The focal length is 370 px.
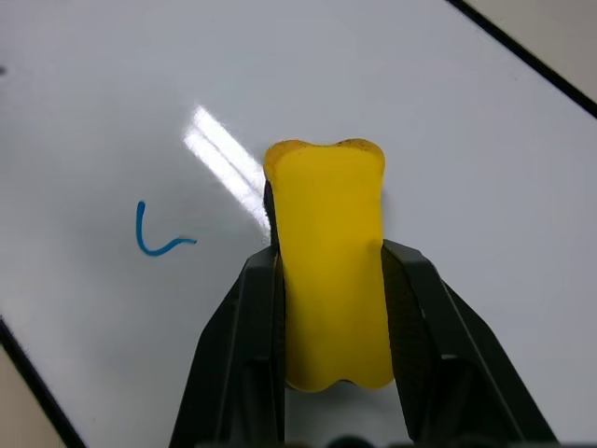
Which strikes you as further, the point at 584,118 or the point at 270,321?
the point at 584,118

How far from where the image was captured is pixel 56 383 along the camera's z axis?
10.9 cm

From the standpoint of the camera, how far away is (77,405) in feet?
0.35

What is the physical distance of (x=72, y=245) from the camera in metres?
0.12

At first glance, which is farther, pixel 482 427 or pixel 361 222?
pixel 361 222

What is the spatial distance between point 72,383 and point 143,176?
6.8cm

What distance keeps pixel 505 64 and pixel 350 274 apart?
0.12 meters

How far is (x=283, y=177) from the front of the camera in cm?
10.1

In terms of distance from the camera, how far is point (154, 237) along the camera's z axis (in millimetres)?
123

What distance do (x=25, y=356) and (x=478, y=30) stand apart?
20.2 centimetres

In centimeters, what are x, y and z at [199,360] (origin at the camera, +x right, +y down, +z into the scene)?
(-1.6, 2.4, 6.4)

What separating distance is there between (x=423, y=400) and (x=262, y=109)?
107 millimetres

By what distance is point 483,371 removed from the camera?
6.0 centimetres

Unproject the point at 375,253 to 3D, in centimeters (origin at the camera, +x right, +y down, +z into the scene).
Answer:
(2.2, 0.8, 9.7)

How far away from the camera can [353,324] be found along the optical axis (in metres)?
0.09

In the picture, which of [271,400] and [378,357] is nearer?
[271,400]

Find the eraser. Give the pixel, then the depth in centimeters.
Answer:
[328,281], 9.2 centimeters

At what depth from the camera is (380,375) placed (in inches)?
3.67
